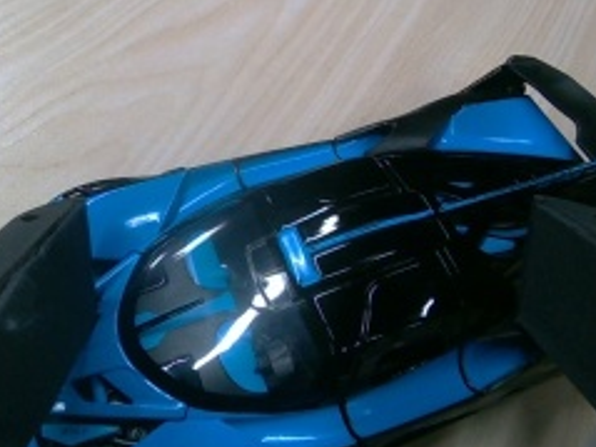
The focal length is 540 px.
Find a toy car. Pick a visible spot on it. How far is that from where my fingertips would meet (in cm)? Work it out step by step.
Where the fingertips would meet: pixel (300, 230), depth ≈ 11.4 cm
Toy car: pixel (307, 268), depth ≈ 9.4 cm
Ahead = object depth − fingertip depth = 9.4 − 11.4 = -2.0 cm
Right of the fingertips ≈ 0.0 cm
Down from the fingertips ≈ 0.5 cm
Distance = √(ahead² + right² + down²) = √((-2.0)² + 0.0² + 0.5²) = 2.1 cm
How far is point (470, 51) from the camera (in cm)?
18.9
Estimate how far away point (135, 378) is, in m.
0.09
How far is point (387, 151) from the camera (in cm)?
11.8
